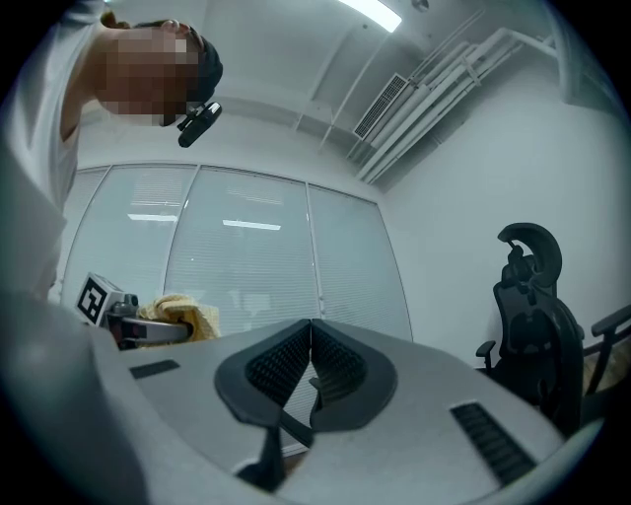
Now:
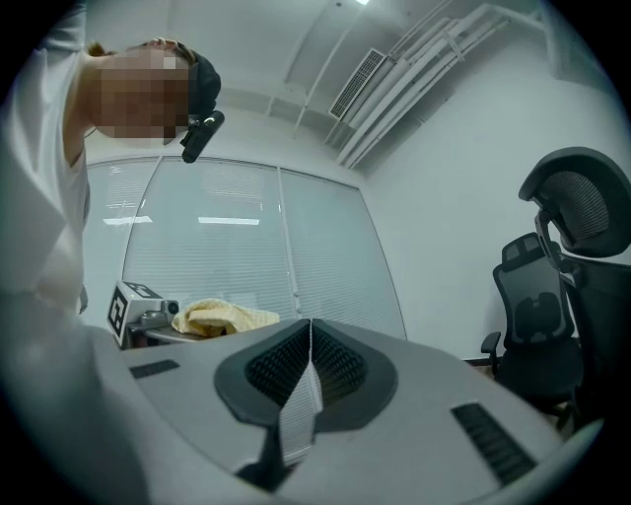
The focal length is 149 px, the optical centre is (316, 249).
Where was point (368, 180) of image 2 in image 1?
[385, 195]
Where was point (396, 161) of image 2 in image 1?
[412, 179]
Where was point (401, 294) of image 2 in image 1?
[409, 303]
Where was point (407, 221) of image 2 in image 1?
[419, 237]
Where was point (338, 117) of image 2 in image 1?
[361, 137]
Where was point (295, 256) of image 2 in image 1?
[320, 265]
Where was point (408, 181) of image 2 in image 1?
[422, 200]
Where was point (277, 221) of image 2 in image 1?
[306, 233]
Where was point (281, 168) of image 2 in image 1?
[309, 183]
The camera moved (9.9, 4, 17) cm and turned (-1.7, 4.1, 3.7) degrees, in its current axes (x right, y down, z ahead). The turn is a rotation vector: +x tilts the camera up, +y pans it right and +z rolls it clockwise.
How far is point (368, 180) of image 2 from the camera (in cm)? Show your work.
Match in image 1: (385, 195)
Lens distortion: small
With the camera's turn undone = (385, 195) rotated by (1.7, -4.1, -3.7) degrees = (370, 188)
Disparity in y = 188 - 180 = 8 px, too small to triangulate
Depth by eye: about 191.0 cm
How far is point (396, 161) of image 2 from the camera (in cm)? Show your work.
Match in image 1: (412, 179)
Lens distortion: too large to triangulate
Depth by eye: about 151.7 cm
